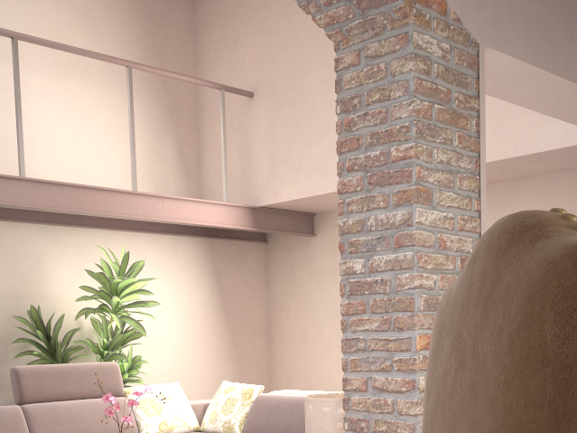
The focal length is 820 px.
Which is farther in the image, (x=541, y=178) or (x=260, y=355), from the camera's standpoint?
(x=260, y=355)

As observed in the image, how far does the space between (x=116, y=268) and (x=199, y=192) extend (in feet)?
5.54

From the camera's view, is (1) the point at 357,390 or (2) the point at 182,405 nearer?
(1) the point at 357,390

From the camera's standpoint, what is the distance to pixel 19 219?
22.0 ft

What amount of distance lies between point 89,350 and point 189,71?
2.78 m

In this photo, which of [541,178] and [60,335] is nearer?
[541,178]

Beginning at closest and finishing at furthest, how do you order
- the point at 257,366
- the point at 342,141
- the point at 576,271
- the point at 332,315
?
the point at 576,271 < the point at 342,141 < the point at 332,315 < the point at 257,366

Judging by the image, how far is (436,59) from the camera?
3.23m

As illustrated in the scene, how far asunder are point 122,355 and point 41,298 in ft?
3.05

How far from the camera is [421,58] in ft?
10.3

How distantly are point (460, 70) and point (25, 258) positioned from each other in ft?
14.5

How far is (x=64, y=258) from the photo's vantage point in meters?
6.91

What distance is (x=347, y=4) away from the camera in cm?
323

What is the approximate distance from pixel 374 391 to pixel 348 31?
1.37 meters

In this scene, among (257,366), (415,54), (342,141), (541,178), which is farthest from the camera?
(257,366)

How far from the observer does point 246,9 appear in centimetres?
768

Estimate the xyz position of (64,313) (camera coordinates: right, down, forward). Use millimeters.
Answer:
(-1724, 752, 6491)

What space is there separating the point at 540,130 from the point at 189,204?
9.57 ft

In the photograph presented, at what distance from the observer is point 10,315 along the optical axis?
6.54 metres

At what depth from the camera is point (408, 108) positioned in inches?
122

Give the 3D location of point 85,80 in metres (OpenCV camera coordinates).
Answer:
(-1.66, -1.08, 7.40)

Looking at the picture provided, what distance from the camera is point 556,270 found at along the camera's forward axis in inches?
26.3

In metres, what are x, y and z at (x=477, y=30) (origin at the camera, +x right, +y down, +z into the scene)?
(0.75, -0.71, 3.41)
